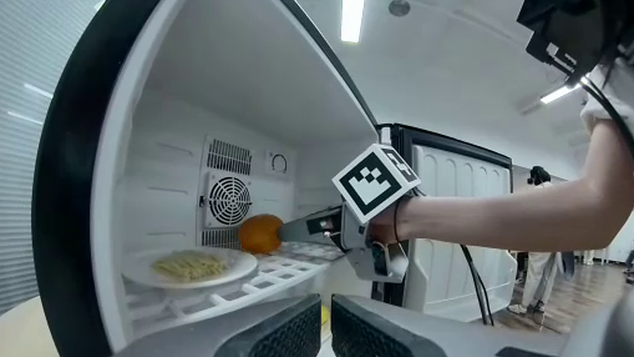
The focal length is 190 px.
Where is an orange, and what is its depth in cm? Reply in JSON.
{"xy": [258, 236], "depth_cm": 26.5}
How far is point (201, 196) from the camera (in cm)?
25.9
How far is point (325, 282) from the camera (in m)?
0.392
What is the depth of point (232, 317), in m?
0.075
